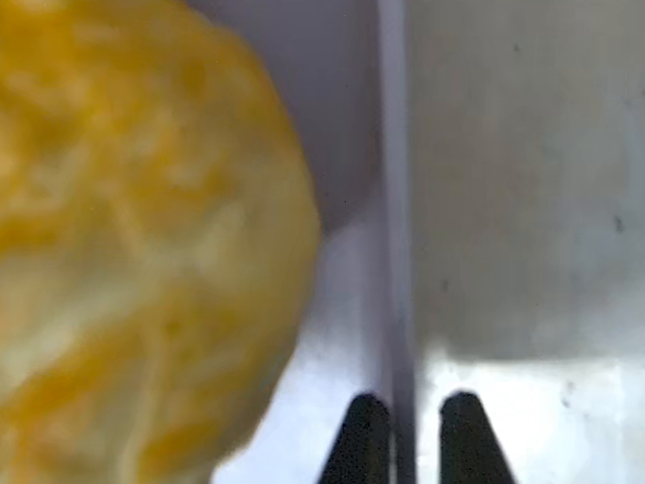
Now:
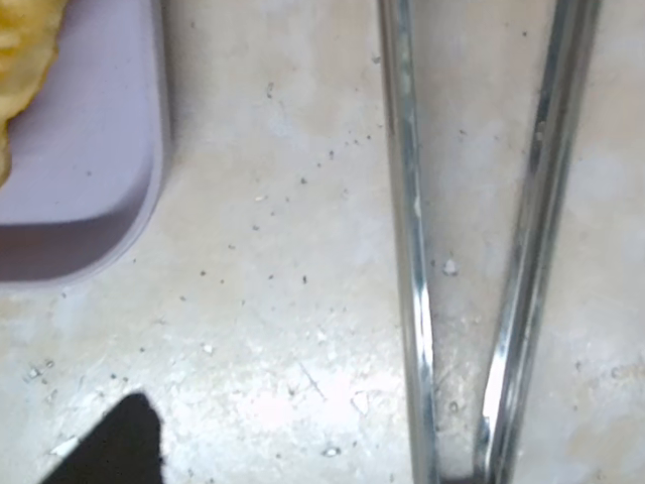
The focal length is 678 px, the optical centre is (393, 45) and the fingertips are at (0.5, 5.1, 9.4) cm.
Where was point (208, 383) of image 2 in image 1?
out of view
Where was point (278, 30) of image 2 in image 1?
[590, 296]
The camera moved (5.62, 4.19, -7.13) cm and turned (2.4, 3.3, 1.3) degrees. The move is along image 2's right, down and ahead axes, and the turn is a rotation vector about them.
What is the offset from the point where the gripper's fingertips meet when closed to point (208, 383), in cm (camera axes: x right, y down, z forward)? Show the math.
In image 1: out of view, so can't triangulate
Depth by eye ≈ 18.7 cm
Right of the camera ≈ -5.2 cm
Down from the camera ≈ 8.8 cm
From the fingertips = (right, down, depth) − fingertips = (-5.2, 8.8, 18.7) − (0.5, 5.1, 9.4) = (-5.7, 3.7, 9.3) cm
Would the fingertips close on that exact spot? no
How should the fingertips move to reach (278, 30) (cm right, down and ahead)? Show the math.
In image 1: (590, 296)
Lens distortion: small
With the camera's turn undone = (590, 296) rotated by (-2.4, -3.3, -1.3) degrees = (557, 321)
Shift in y = 321 − 30 = 291 px
Pixels from centre = 321 − 45 = 276 px
Depth = (focal length × move down − pixels from centre × move ahead) / shift = (678 × 4.19 − 276 × (-7.13)) / 291 = (2840.82 − (-1967.88)) / 291 = 4808.7 / 291 = 16.5 cm
Right of the camera = (x − centre x) × depth / focal length = (278 − 393) × 16.5 / 678 = -2.8 cm
Down from the camera = (y − centre y) × depth / focal length = (30 − 45) × 16.5 / 678 = -0.4 cm
From the fingertips = (right, down, depth) − fingertips = (-2.8, -0.4, 16.5) − (0.5, 5.1, 9.4) = (-3.3, -5.5, 7.1) cm
Would the fingertips close on that exact spot? no
